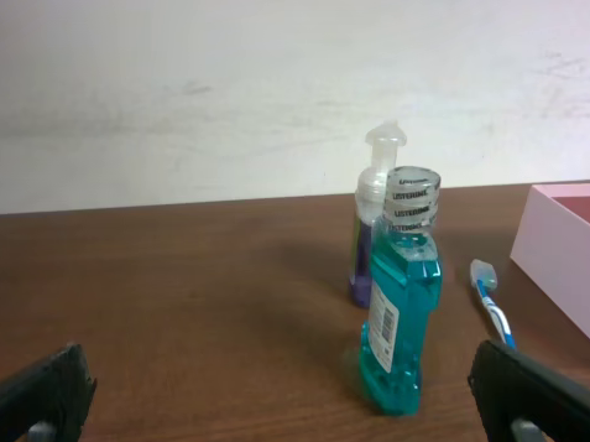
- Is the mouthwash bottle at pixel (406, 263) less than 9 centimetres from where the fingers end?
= No
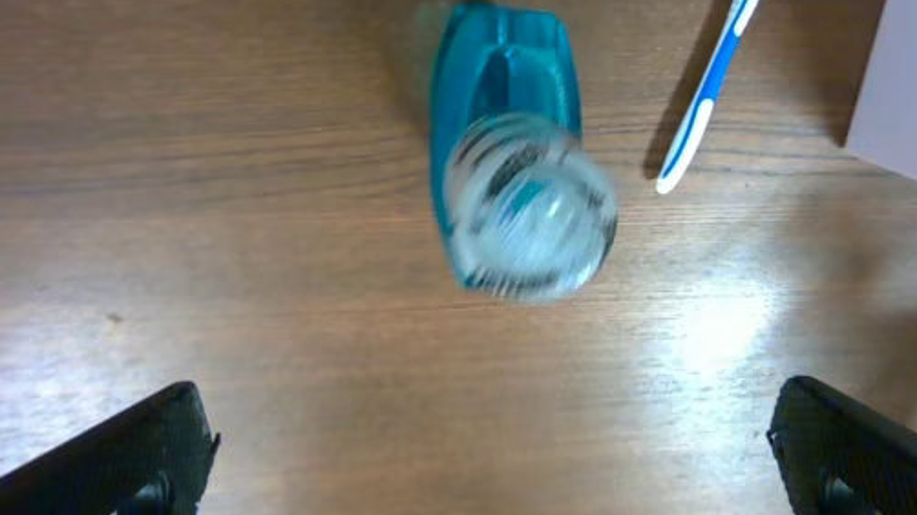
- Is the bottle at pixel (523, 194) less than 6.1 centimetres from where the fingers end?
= Yes
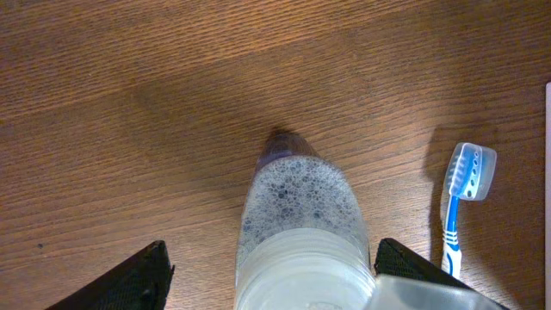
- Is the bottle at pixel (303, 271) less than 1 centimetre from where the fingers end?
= No
